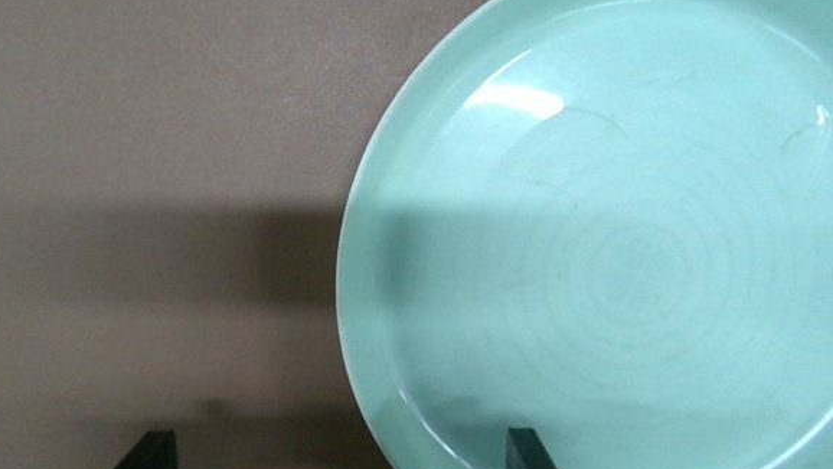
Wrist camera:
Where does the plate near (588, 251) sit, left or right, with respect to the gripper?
right
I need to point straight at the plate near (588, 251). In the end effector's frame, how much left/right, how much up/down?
right by 74 millimetres / up by 55 millimetres
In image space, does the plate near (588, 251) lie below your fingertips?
no
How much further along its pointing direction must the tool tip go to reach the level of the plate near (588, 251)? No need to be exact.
8 millimetres
